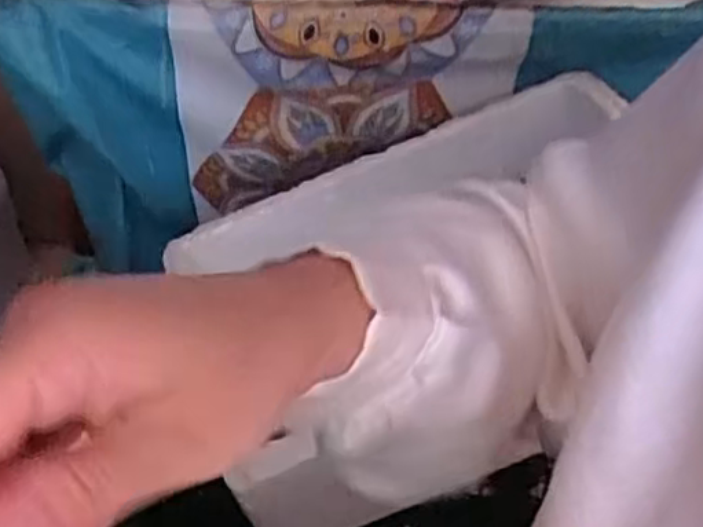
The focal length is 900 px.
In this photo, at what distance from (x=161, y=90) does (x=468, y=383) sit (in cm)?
58.5

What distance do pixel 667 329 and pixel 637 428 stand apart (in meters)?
0.03

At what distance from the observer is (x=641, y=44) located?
2.599 ft

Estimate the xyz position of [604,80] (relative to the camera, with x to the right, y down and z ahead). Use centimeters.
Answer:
(22.1, -16.3, 82.5)

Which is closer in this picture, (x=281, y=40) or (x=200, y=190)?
(x=281, y=40)

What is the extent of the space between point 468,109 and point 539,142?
9.3 centimetres

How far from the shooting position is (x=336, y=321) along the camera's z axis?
27.9 centimetres

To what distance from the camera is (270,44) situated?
0.79m

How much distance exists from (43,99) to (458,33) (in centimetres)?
38.3

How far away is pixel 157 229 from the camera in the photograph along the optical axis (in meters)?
0.97

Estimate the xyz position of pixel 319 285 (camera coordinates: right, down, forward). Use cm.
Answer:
(-1.1, 0.7, 29.4)

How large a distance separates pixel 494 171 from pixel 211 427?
2.017 feet

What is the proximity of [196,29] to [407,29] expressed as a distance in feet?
0.62

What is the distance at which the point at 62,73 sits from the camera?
795mm

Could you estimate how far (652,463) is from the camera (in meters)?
0.27

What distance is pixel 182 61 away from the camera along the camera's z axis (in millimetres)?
816

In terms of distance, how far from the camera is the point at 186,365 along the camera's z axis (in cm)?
23.3

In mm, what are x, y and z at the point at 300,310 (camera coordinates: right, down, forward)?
(-17, 14, 278)

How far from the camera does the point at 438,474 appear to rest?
0.39m
